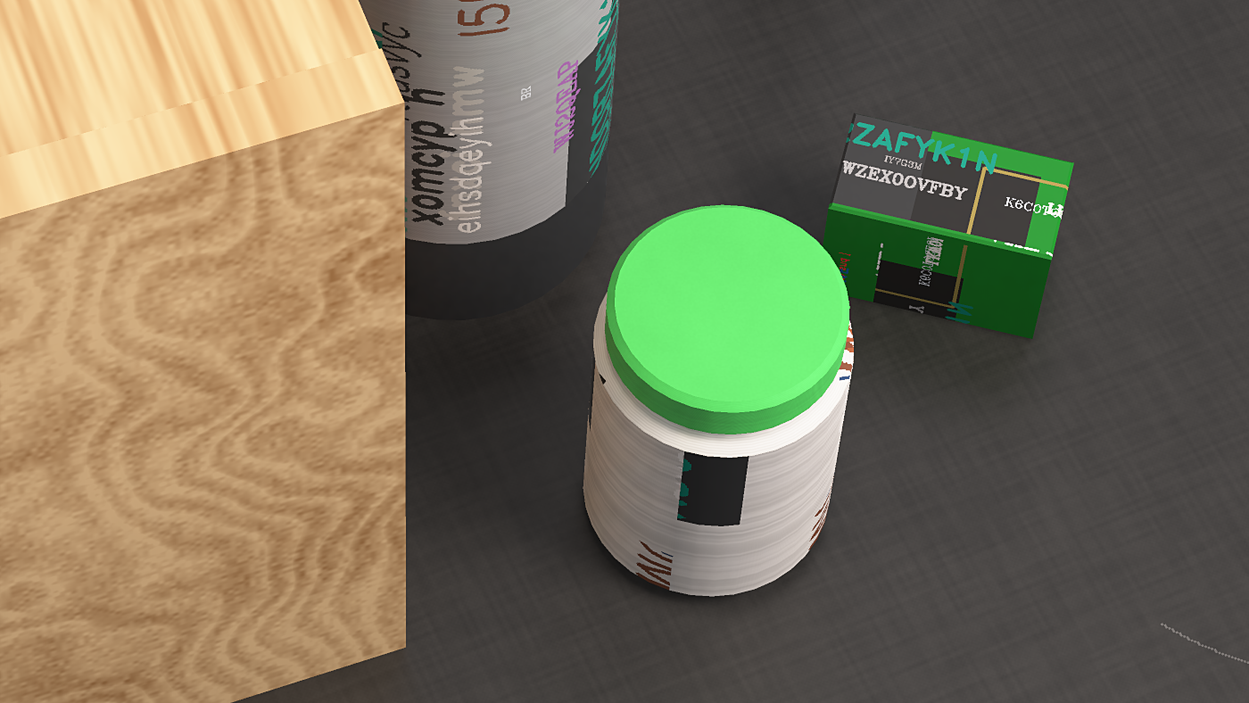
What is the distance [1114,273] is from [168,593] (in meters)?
0.304

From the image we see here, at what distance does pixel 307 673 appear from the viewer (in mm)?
1138

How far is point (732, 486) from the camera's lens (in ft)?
3.610

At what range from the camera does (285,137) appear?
0.920 metres

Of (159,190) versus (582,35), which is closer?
(159,190)

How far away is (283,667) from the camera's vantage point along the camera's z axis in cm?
113.0

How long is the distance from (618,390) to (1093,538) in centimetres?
15.8

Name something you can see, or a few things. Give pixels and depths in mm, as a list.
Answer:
- jar (716, 400): 1072 mm

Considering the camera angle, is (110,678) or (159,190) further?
(110,678)

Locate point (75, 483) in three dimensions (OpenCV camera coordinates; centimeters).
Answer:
(-13.0, 3.1, 101.0)

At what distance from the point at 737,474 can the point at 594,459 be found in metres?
0.053

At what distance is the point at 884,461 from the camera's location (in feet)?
3.879

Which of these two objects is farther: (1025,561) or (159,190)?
(1025,561)

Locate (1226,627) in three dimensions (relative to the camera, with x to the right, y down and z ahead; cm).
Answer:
(16.3, 7.5, 116.0)

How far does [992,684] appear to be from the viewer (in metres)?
1.148

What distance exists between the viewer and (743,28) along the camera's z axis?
1256 mm

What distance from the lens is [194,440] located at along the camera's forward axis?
1013mm

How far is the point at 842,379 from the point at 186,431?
0.601 feet
